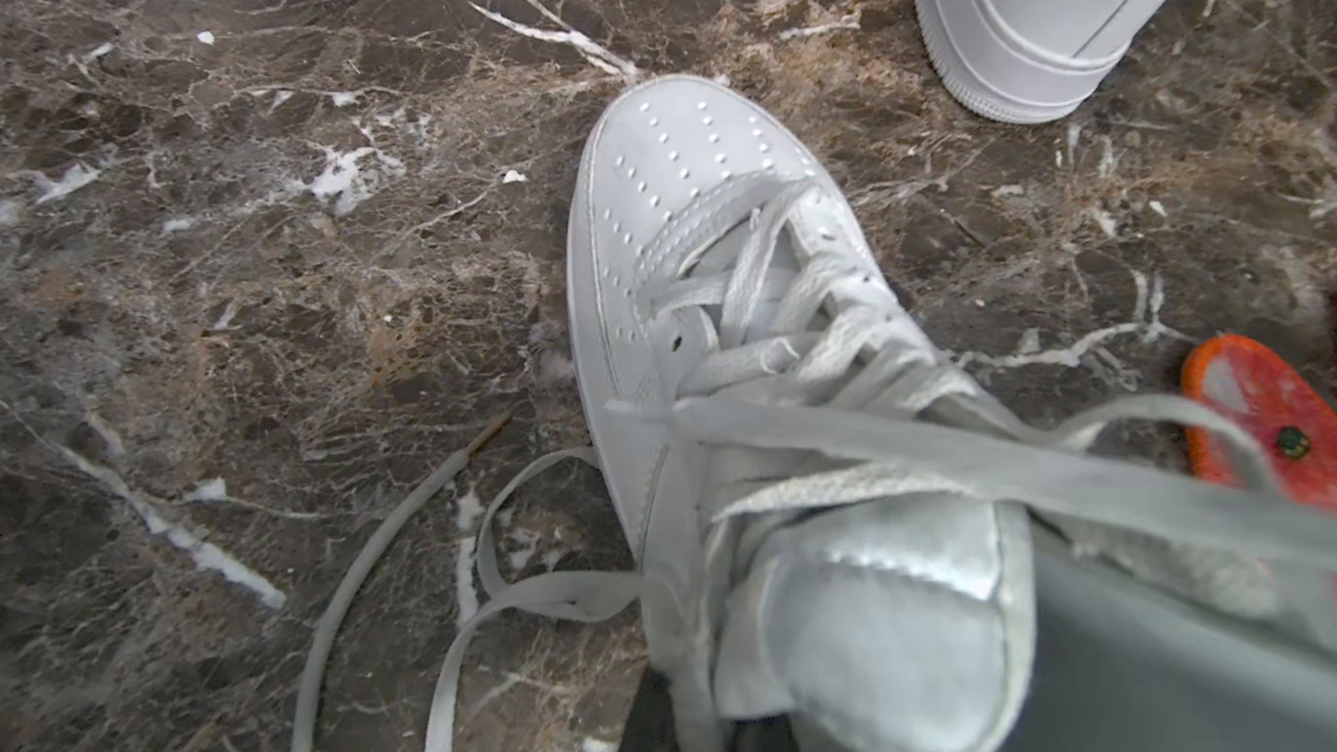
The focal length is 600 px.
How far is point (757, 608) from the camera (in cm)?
7.8
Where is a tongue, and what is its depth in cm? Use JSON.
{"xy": [876, 636], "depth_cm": 7.5}
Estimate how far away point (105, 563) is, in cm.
17.7
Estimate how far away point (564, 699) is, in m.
0.181
